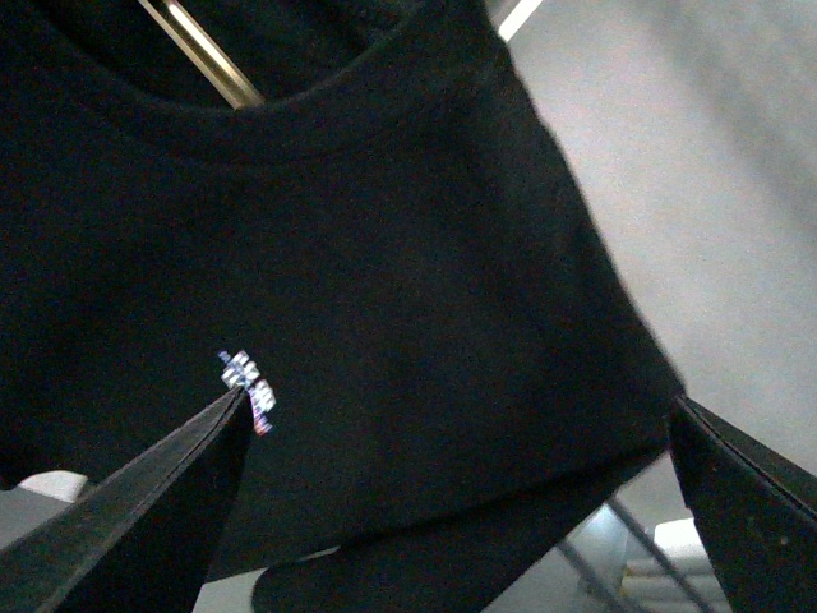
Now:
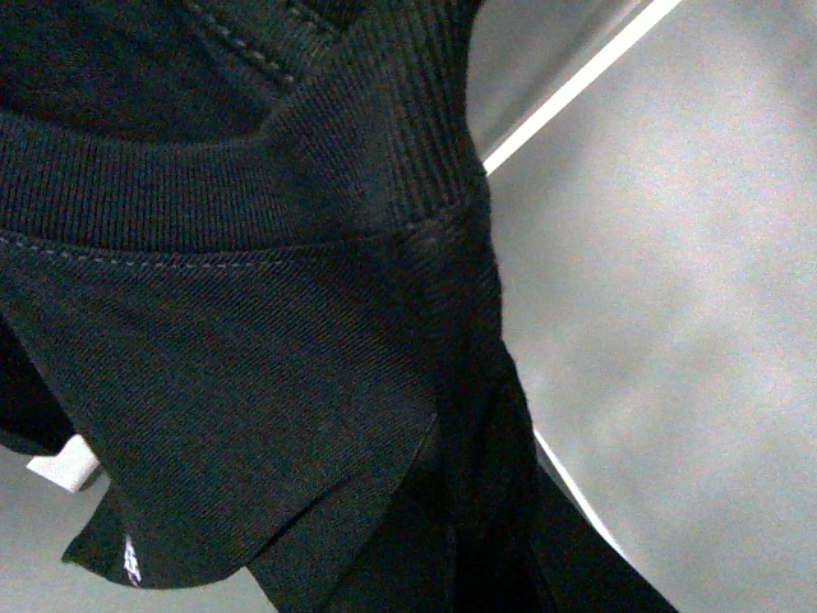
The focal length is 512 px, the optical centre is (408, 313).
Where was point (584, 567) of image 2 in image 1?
on the gripper
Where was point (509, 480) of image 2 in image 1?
on the gripper
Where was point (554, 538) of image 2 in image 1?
on the gripper
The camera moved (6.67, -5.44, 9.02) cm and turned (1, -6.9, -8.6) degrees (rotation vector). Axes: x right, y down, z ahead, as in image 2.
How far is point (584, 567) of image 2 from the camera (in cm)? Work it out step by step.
Match in image 1: it moves with the camera, so can't triangulate
Estimated depth ≈ 6.0 cm
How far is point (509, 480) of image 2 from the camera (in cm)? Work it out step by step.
Match in image 1: it moves with the camera, so can't triangulate
Estimated depth ≈ 7.0 cm
